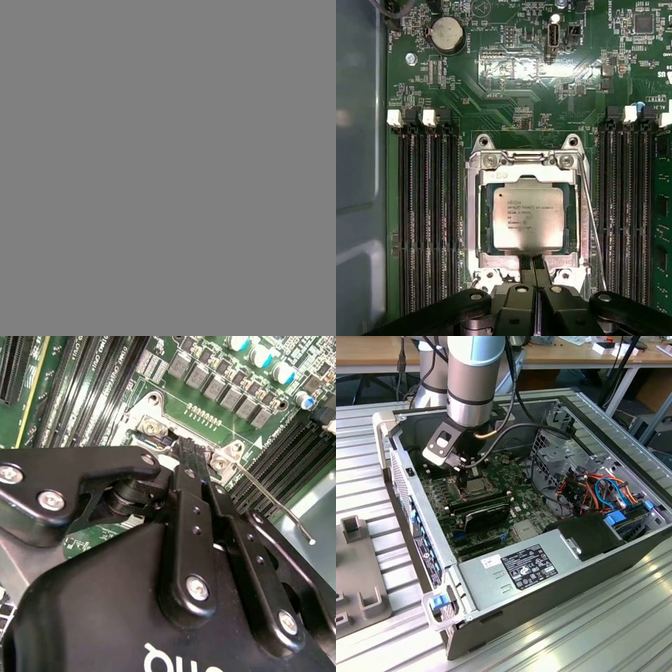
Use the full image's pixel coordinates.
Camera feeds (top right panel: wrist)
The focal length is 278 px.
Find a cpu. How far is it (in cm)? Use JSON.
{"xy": [528, 218], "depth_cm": 16.8}
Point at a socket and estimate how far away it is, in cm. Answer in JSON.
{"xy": [474, 209], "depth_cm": 17.6}
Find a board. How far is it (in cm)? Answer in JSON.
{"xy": [505, 105], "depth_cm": 17.7}
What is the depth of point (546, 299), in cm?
10.8
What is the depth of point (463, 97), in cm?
17.7
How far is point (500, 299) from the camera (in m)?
0.110
